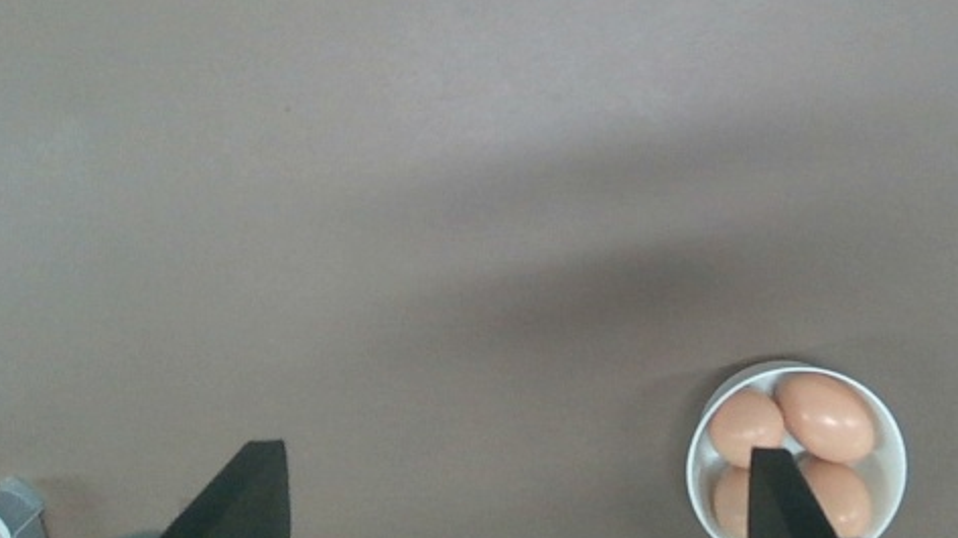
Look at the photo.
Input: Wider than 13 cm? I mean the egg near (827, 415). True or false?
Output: False.
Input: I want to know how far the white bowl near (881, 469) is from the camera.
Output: About 44.2 cm.
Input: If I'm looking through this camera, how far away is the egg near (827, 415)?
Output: About 42.5 cm.
